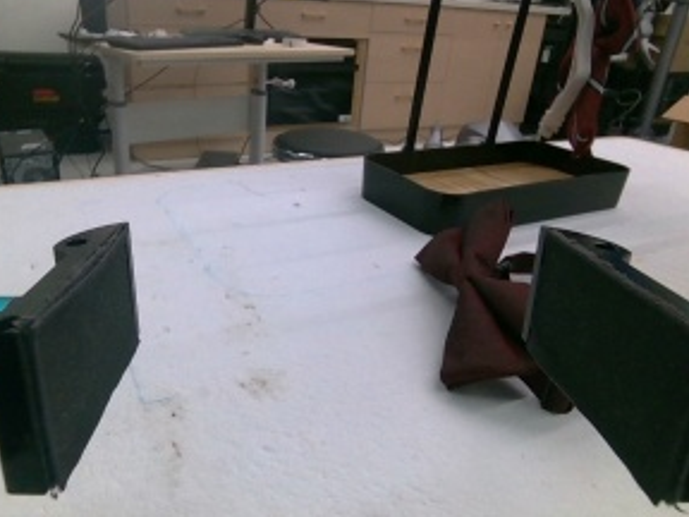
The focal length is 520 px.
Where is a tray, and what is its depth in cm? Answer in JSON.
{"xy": [467, 171], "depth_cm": 44.5}
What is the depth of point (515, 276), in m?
0.28
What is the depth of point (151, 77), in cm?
247.8
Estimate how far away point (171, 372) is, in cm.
20.4
